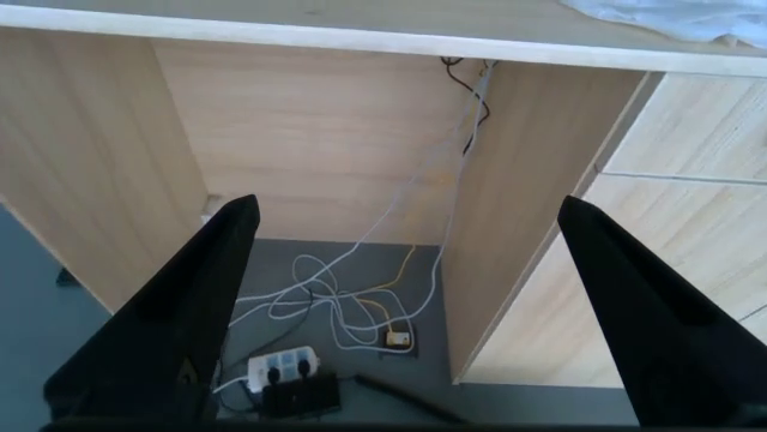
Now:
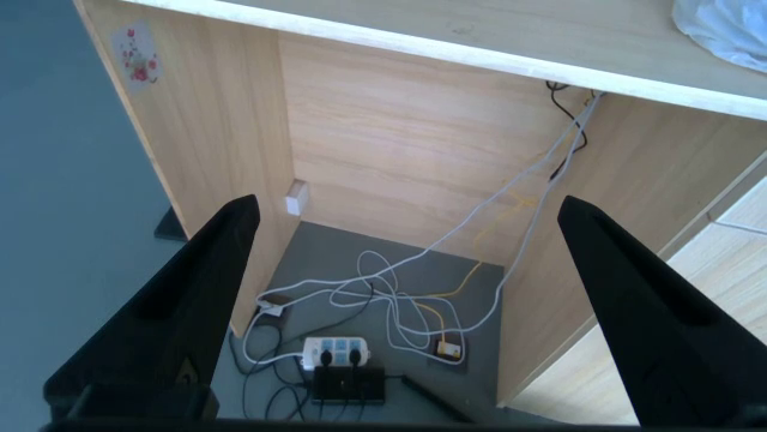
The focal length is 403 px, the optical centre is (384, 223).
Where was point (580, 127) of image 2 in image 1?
[480, 98]
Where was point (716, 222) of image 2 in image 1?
[602, 173]
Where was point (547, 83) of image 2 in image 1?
[442, 59]
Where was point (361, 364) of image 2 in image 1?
[311, 373]
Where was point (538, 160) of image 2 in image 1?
[449, 136]
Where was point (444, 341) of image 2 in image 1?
[391, 331]
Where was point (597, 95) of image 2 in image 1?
[489, 64]
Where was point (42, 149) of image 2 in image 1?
out of view
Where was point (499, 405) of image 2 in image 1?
[454, 382]
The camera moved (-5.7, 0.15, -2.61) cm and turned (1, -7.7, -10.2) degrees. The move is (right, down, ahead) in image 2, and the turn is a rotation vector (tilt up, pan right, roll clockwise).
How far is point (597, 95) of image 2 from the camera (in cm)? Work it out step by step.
In image 1: (489, 64)
Lens distortion: small
Corrected for the turn = (489, 64) rotated by (-1, 7.7, 10.2) degrees = (576, 91)
Parallax in x = 576 - 597 = -21 px
Pixels from centre = 576 - 384 = 192 px
Depth = (focal length * move right - pixels from centre * move ahead) / parallax = (403 * (-5.7) - 192 * (-2.61)) / (-21) = (-2297.1 - (-501.12)) / (-21) = -1795.98 / (-21) = 85.5 cm
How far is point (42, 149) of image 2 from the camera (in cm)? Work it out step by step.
In image 1: out of view, so can't triangulate
Estimated depth ≈ 154.0 cm
